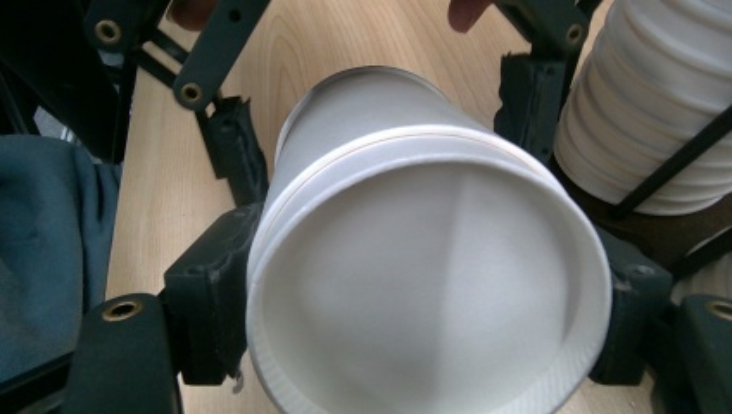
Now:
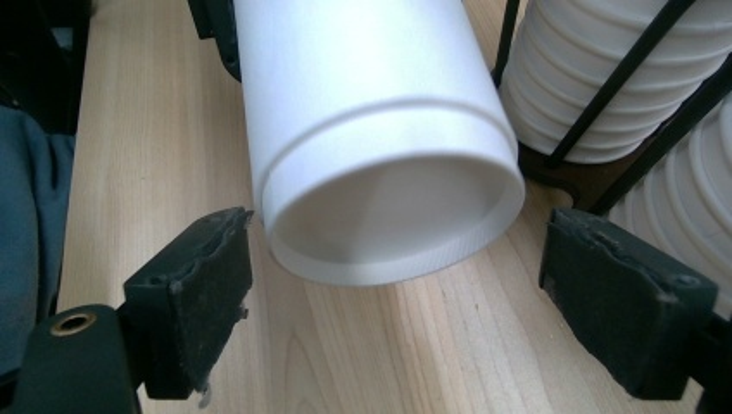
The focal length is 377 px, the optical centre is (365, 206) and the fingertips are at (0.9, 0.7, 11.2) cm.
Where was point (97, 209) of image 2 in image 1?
[139, 245]
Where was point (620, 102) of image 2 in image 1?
[708, 156]
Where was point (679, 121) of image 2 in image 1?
out of view
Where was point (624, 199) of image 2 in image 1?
[714, 266]
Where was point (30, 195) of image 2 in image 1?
[77, 232]
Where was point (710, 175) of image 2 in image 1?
out of view
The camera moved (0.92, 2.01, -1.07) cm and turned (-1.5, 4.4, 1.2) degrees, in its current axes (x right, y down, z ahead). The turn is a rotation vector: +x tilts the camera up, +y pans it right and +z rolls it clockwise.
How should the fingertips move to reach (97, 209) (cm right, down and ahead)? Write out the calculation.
Same point in image 1: (139, 245)
Lens distortion: small
Without the rotation = (139, 245) rotated by (1.5, -4.4, -1.2) degrees = (99, 242)
Shift in y = 242 − 209 = 33 px
Pixels from centre = 242 − 206 = 36 px
Depth = (focal length × move down − pixels from centre × move ahead) / shift = (377 × 2.01 − 36 × (-1.07)) / 33 = (757.77 − (-38.52)) / 33 = 796.29 / 33 = 24.1 cm
Right of the camera ≈ -17.3 cm
Down from the camera ≈ 0.2 cm
Offset = (right, down, depth) − fingertips = (-17.3, 0.2, 24.1) − (0.9, 0.7, 11.2) = (-18.2, -0.5, 12.9) cm
Would the fingertips close on that exact spot? no
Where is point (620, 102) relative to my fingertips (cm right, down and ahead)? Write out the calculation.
Same point in image 1: (708, 156)
Lens distortion: small
Without the rotation = (708, 156) rotated by (1.5, -4.4, -1.2) degrees = (659, 143)
Shift in y = 143 − 102 = 41 px
Pixels from centre = 143 − 206 = -63 px
Depth = (focal length × move down − pixels from centre × move ahead) / shift = (377 × 2.01 − (-63) × (-1.07)) / 41 = (757.77 − 67.41) / 41 = 690.36 / 41 = 16.8 cm
Right of the camera ≈ 11.5 cm
Down from the camera ≈ -4.7 cm
Offset = (right, down, depth) − fingertips = (11.5, -4.7, 16.8) − (0.9, 0.7, 11.2) = (10.6, -5.4, 5.6) cm
Would the fingertips close on that exact spot? no
